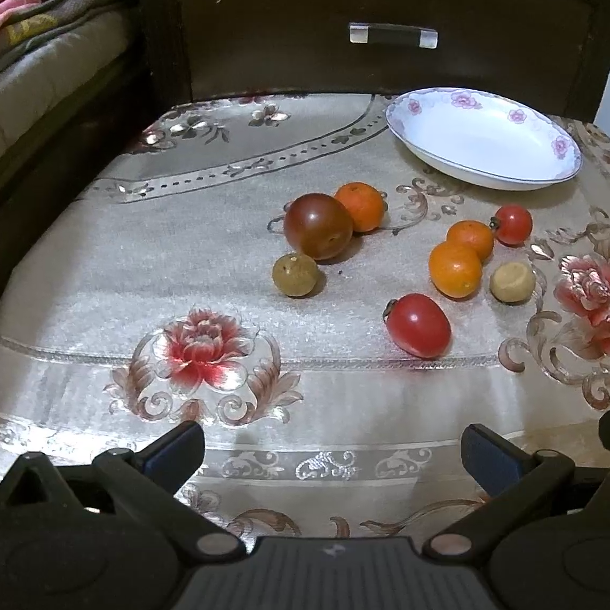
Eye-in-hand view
Should I advise someone starting from the small tan-brown round fruit at pixel x=295, y=272 to search to the left in the image for the cherry tomato at pixel x=417, y=323?

no

Which way, left or right in the camera's view, would the cherry tomato at pixel x=417, y=323 move if kicked on the side turned away from the small tan-brown round fruit at pixel x=295, y=272?

left

If the camera had to face away from the plate at pixel x=488, y=140, which way would it rotate, left or right?

left

